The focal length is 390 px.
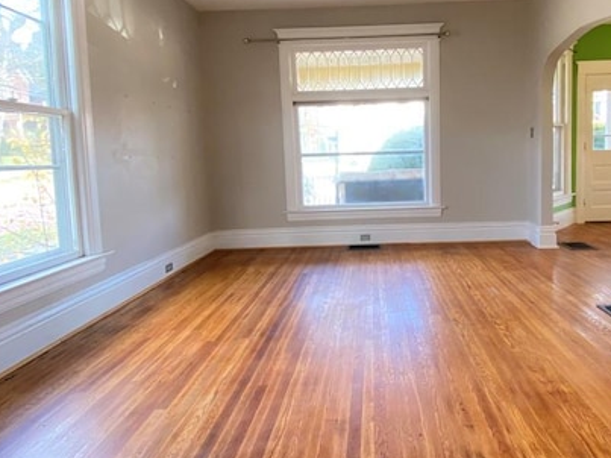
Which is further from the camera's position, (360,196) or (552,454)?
(360,196)

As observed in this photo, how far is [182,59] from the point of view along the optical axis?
409cm

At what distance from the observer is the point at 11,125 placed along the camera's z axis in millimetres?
2363

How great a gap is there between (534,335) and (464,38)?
3347 millimetres

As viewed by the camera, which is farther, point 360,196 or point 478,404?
point 360,196

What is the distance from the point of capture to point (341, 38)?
419 cm

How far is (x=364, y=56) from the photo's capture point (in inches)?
167

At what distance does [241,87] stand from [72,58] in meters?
2.11

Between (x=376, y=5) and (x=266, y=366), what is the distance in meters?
3.82

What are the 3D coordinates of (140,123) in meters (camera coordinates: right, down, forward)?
(-1.31, -0.89, 3.39)

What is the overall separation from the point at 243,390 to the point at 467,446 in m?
0.99

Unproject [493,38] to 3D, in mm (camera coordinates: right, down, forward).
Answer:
(2117, -2139, 3929)

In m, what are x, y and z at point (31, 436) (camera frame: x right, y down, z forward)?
(-1.02, 0.77, 1.79)

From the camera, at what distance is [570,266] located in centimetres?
329

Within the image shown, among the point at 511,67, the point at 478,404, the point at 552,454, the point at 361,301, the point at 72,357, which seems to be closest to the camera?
the point at 552,454

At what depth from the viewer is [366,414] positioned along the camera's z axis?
165cm

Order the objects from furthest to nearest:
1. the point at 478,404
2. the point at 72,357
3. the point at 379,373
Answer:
the point at 72,357 → the point at 379,373 → the point at 478,404

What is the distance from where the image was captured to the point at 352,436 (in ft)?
5.06

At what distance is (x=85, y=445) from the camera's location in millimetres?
1686

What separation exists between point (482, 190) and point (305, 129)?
2.19 meters

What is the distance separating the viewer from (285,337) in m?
2.44

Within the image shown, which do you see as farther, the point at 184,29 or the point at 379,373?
the point at 184,29

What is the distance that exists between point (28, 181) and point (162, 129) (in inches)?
57.2
